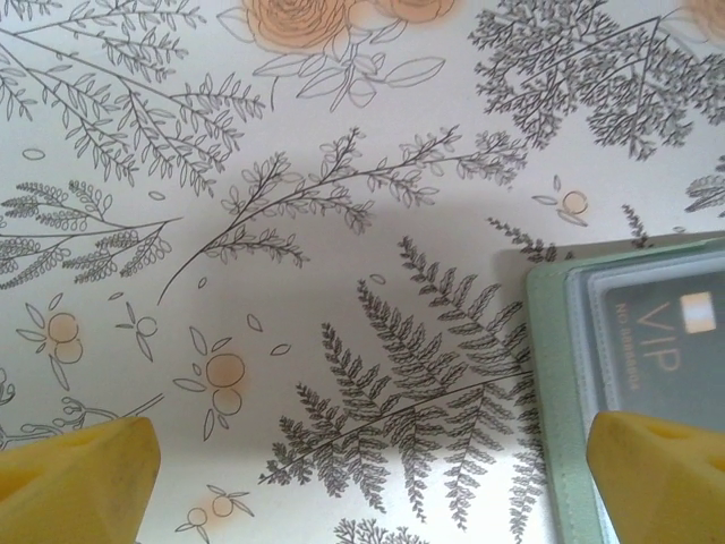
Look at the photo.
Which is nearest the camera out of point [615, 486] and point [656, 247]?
Point [615, 486].

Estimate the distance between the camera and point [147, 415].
Roughly 145 mm.

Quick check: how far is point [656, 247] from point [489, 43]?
Roughly 86 mm.

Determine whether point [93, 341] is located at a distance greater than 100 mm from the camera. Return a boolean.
True

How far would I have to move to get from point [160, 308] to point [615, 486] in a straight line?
Roughly 136 mm.

